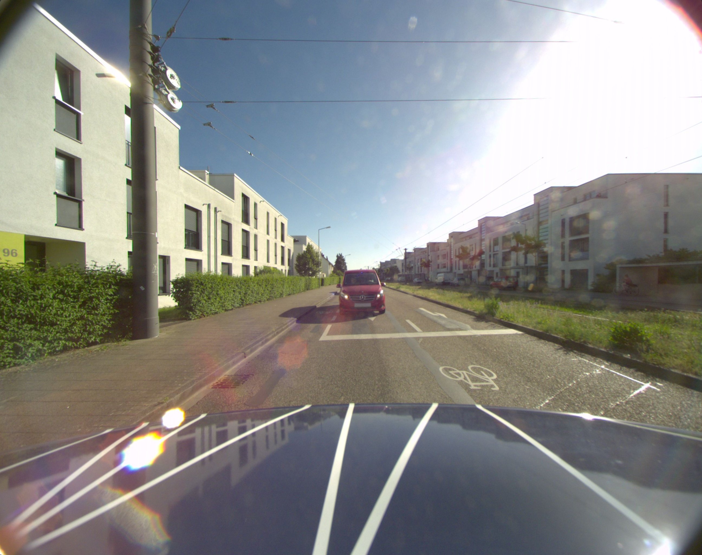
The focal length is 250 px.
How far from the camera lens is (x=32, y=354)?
13.6 ft

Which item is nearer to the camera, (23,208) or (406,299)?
(23,208)

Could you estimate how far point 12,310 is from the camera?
13.0 ft

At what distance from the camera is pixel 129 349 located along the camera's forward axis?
555 cm

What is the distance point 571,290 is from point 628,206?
10.5 metres

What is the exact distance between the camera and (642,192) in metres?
26.2

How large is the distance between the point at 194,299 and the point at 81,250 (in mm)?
3890

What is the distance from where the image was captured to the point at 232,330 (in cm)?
748

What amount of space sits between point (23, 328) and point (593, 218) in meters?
39.1

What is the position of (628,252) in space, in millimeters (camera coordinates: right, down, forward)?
(29484, -2932, 26290)

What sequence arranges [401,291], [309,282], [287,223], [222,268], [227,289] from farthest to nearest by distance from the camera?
[287,223], [309,282], [401,291], [222,268], [227,289]

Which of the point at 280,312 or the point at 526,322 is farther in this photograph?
the point at 280,312

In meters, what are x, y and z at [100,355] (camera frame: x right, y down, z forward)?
(-5.14, 1.54, 5.02)

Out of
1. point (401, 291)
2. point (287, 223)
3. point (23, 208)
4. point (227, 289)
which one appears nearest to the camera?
point (23, 208)

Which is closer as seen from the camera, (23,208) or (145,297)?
(145,297)

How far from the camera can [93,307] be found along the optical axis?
513cm

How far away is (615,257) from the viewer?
86.3 feet

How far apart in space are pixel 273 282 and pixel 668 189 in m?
41.2

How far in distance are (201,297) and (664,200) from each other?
1711 inches

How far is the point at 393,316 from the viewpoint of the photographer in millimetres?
10236

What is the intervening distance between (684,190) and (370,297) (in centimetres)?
3944

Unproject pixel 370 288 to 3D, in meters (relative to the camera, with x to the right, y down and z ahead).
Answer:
(0.77, 0.35, 10.79)

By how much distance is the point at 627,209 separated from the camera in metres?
26.2
